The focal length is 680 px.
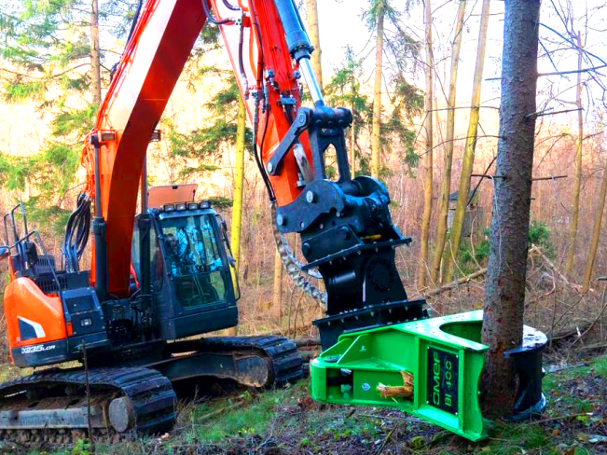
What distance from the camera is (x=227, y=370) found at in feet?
29.3

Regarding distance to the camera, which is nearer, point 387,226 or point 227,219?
point 387,226

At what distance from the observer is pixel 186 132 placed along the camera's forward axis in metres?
18.1

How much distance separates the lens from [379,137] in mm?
16451

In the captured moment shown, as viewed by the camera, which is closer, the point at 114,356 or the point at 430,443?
the point at 430,443

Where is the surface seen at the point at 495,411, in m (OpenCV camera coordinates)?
(1.14, 1.09, 4.06)

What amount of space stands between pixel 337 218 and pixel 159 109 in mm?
3557

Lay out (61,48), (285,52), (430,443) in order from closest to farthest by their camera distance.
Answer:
1. (430,443)
2. (285,52)
3. (61,48)

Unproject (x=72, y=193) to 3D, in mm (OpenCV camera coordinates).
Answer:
(-6315, -931, 18691)

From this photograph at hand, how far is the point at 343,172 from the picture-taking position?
4489 mm

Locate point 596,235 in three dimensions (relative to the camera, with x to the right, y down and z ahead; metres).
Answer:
(6.58, 0.18, 15.30)

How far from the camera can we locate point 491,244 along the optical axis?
425 cm

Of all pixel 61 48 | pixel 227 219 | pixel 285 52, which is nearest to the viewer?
pixel 285 52

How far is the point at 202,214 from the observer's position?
349 inches

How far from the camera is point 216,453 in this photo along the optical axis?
4862 millimetres

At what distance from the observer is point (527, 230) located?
4.23 metres

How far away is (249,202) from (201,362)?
15.5m

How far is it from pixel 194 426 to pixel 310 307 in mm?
7806

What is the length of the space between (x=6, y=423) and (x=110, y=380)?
2.00 metres

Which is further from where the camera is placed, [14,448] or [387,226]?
[14,448]

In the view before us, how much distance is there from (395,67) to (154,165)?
6.99m

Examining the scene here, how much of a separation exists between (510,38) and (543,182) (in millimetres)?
21741

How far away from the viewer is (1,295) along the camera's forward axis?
18.7 meters
